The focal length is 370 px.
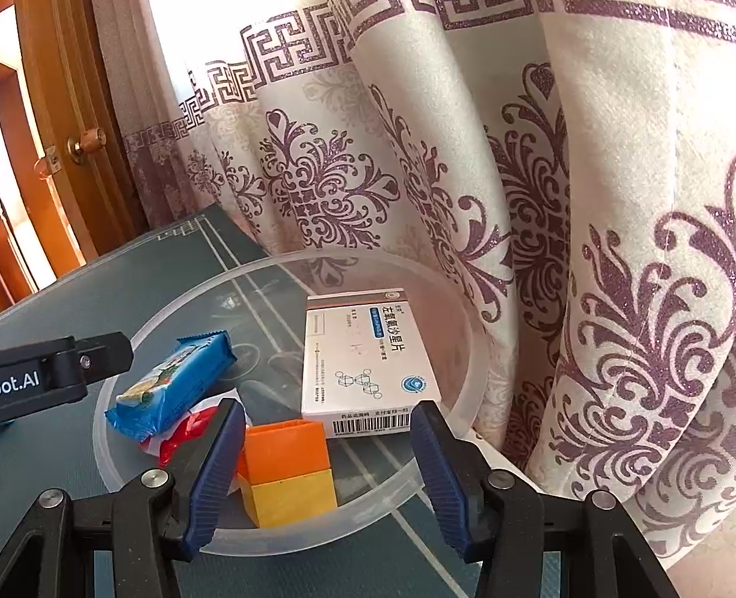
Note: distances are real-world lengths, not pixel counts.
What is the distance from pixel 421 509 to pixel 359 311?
117 millimetres

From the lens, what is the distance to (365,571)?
11.8 cm

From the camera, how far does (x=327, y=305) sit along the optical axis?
0.739ft

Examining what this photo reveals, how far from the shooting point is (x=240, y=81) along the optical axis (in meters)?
0.332

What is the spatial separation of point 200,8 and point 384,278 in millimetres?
334

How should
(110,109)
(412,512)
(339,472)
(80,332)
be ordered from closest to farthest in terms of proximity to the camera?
1. (412,512)
2. (339,472)
3. (80,332)
4. (110,109)

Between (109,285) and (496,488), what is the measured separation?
490 mm

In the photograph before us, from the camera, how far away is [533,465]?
14.5cm

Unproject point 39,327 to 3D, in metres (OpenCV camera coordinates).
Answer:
(-0.421, 0.034, 0.337)

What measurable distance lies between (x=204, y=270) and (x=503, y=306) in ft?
1.080

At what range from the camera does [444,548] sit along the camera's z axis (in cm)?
12.2

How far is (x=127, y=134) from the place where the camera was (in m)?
0.764

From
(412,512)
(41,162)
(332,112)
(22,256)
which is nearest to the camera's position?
(412,512)

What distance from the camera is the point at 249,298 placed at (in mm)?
281

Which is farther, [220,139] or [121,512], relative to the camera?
[220,139]

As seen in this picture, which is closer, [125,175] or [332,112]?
[332,112]

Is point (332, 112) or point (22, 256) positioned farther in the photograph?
point (22, 256)

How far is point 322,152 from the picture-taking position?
0.249 meters

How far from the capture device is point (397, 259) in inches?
9.95

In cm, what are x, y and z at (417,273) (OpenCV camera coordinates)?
(3.2, -1.6, 23.9)

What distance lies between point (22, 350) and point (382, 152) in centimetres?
23.5

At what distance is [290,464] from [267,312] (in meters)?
0.177

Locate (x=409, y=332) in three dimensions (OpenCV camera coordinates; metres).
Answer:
(0.022, 0.018, 0.199)
